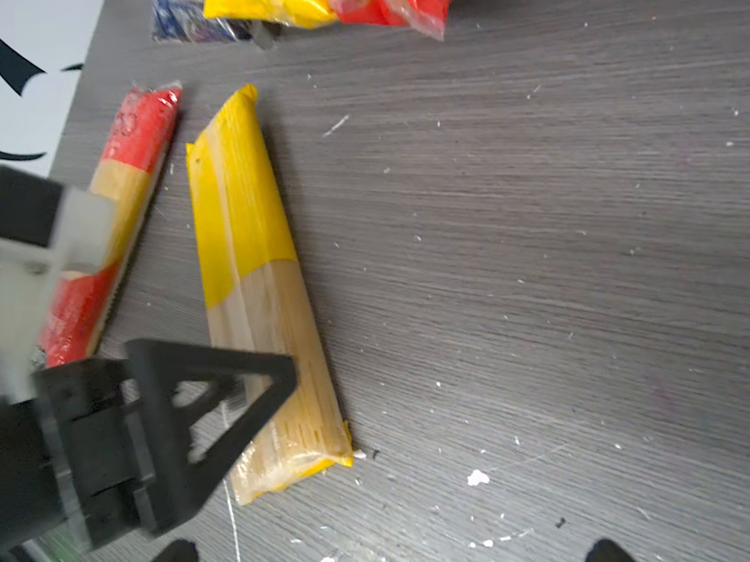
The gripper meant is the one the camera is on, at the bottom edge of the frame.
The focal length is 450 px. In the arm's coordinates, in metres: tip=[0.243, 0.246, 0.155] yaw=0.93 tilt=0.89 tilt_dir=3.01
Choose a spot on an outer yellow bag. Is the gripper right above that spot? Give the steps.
Outer yellow bag: at (255, 287)
Where the gripper would land: (548, 492)
Offset right in the picture ~ -0.164 m
Offset up in the picture ~ 0.112 m
Picture right, in the arm's axes = (cos(yaw), sin(yaw)) = (cos(0.93), sin(0.93)) = (0.598, 0.802)
Picture up, in the arm's axes = (-sin(yaw), cos(yaw)) = (-0.802, 0.598)
Move = offset right * picture right + offset up * picture up = -0.164 * (0.598, 0.802) + 0.112 * (-0.802, 0.598) = (-0.188, -0.065) m
Target = tip + move = (0.243, 0.246) + (-0.188, -0.065) = (0.055, 0.181) m
Distance to move = sqrt((-0.188)**2 + (-0.065)**2) = 0.199 m
Lined up (within 0.02 m)? 0.199 >= 0.02, so no
